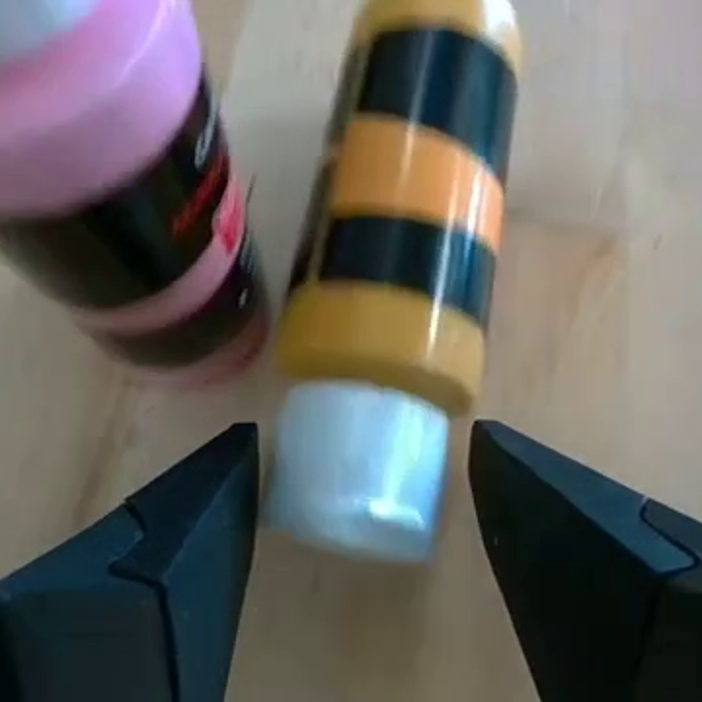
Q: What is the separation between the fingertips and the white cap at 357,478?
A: approximately 24 millimeters
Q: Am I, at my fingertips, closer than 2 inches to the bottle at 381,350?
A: yep
